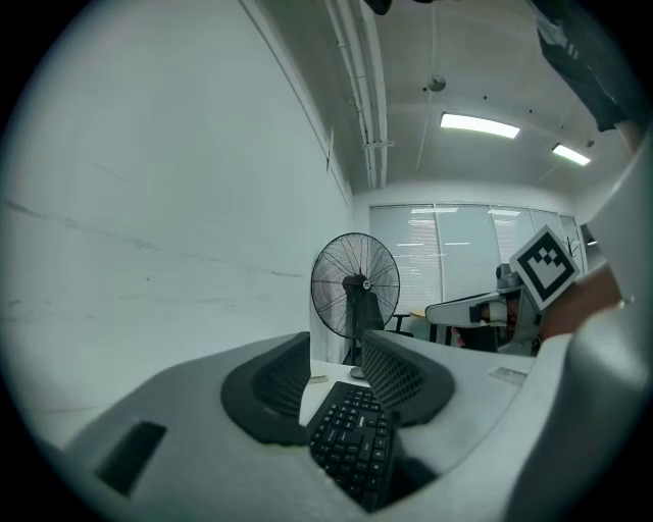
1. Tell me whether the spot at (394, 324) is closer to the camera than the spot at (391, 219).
Yes.
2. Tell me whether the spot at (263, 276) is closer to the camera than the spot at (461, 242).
Yes.
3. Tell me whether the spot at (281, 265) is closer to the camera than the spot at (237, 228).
No.
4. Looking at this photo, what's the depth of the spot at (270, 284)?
Around 0.575 metres.
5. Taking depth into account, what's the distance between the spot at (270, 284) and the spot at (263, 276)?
Around 0.053 metres.
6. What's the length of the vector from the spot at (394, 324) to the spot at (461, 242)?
Around 1.597 metres.
